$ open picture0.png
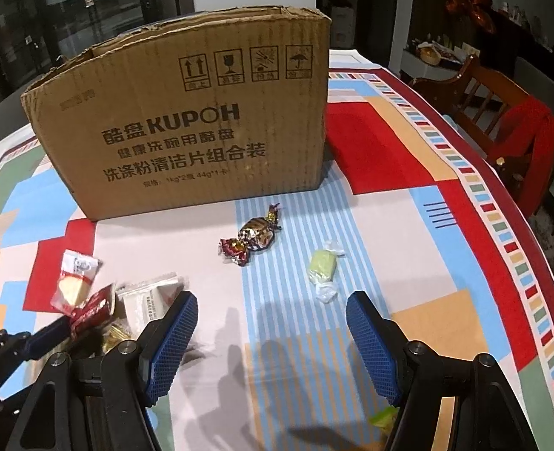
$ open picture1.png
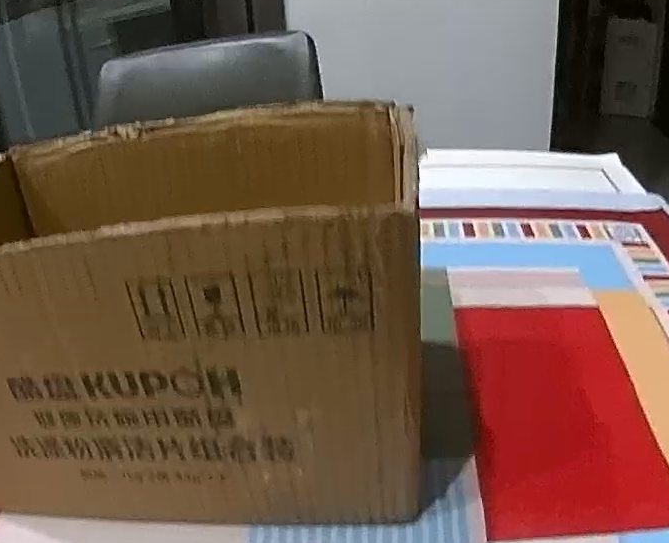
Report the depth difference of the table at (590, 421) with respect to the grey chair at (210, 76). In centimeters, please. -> -62.5
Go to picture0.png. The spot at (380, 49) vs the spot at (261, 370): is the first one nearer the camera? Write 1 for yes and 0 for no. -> 0
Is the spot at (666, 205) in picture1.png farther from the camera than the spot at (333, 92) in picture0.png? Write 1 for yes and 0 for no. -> 1
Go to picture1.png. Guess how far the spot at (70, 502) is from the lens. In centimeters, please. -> 26.4
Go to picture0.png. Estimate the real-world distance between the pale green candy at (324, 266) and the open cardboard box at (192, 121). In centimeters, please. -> 13.7
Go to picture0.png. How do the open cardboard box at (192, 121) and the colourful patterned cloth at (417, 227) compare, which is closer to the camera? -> open cardboard box
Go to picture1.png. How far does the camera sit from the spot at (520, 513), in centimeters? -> 25.4
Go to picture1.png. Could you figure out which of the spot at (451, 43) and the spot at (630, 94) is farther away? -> spot at (630, 94)
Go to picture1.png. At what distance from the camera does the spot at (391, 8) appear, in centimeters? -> 127.3
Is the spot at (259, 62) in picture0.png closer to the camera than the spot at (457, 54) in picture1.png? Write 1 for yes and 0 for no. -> 1
